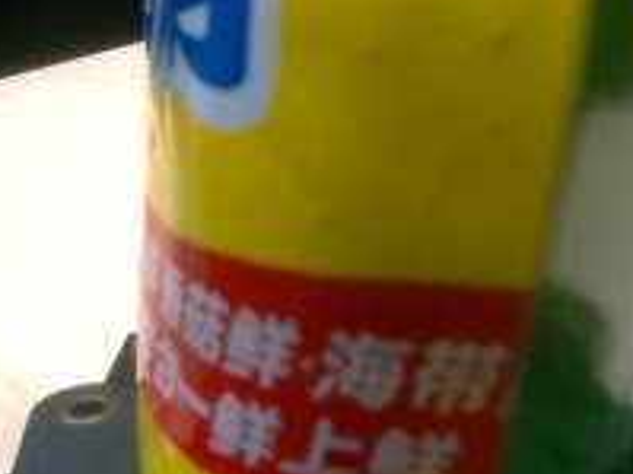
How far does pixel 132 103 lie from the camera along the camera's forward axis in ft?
1.612

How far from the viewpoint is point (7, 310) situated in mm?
270

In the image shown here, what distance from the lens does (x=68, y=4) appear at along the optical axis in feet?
2.558

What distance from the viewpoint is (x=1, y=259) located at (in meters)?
0.304

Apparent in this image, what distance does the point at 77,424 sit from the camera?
0.072 m

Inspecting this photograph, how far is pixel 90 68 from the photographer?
1.887 ft
